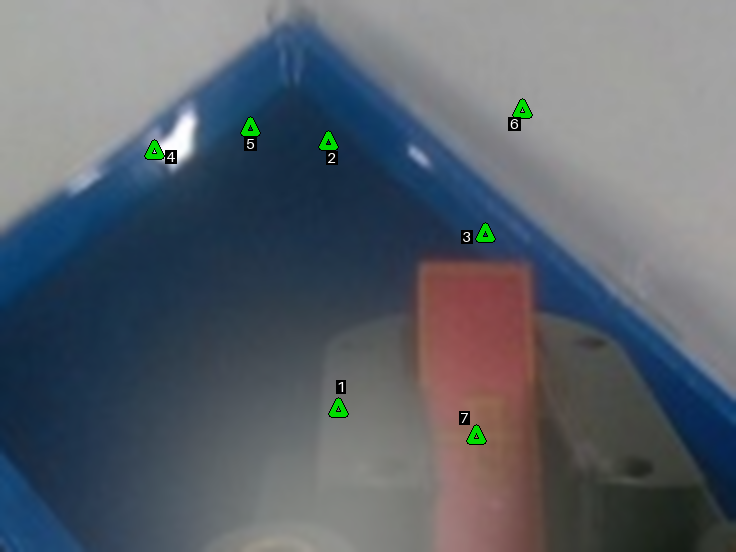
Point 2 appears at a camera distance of 15 centimeters.
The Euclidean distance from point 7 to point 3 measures 6 centimeters.
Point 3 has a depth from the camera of 14 centimeters.
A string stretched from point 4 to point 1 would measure 7 centimeters.
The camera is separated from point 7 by 9 centimeters.
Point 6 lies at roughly 17 centimeters from the camera.
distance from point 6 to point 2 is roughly 4 centimeters
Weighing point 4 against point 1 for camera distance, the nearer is point 1.
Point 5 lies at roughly 15 centimeters from the camera.
